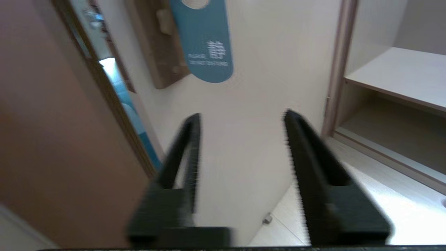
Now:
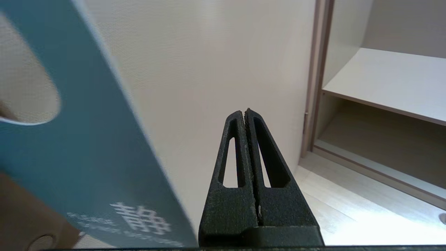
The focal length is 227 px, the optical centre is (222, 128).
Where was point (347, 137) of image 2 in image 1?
[368, 127]
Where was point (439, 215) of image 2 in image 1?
[441, 200]
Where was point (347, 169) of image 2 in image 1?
[363, 154]
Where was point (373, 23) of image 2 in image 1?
[406, 25]
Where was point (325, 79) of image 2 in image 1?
[349, 68]
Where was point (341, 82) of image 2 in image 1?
[366, 74]
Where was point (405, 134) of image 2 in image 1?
[427, 131]
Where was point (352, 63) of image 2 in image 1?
[380, 59]
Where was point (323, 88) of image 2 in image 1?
[346, 76]
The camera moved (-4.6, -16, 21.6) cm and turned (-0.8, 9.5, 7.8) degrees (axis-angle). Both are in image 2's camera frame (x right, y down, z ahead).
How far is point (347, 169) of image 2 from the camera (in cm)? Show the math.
Same point in image 1: (363, 154)
Lens distortion: small
Without the rotation = (363, 154) rotated by (0.8, -9.5, -7.8) degrees = (317, 133)
Shift in y = 133 - 169 = -36 px
Pixels from centre = 133 - 128 = 5 px
Depth = (focal length * move down - pixels from centre * move ahead) / shift = (227 * (-16) - 5 * 21.6) / (-36) = (-3632 - 108) / (-36) = -3740 / (-36) = 103.9 cm
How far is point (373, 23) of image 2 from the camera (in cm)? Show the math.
Same point in image 1: (406, 25)
Lens distortion: small
Without the rotation = (406, 25) rotated by (0.8, -9.5, -7.8) degrees = (338, 13)
Shift in x = 338 - 373 = -35 px
Pixels from centre = 338 - 222 = 116 px
Depth = (focal length * move right - pixels from centre * move ahead) / shift = (227 * (-4.6) - 116 * 21.6) / (-35) = (-1044.2 - 2505.6) / (-35) = -3549.8 / (-35) = 101.4 cm
